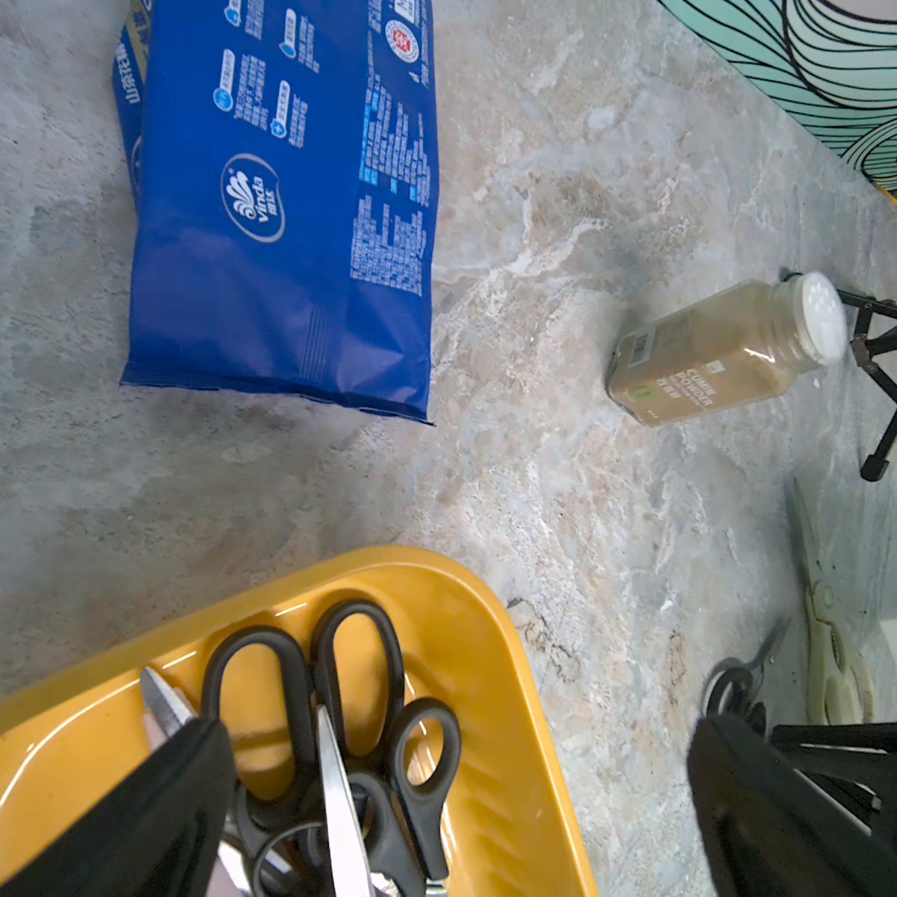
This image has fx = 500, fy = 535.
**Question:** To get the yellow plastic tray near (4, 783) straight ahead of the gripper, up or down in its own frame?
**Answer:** Down

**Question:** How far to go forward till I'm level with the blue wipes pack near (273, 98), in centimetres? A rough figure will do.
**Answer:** 15 centimetres

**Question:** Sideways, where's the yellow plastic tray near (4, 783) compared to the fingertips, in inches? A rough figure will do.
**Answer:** Left by 5 inches

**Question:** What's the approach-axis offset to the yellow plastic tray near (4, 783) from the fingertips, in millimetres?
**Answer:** 25 millimetres

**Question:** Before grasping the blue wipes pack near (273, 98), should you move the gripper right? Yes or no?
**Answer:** No

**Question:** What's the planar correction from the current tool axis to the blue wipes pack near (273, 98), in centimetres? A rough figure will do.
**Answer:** Left by 7 centimetres, then up by 11 centimetres

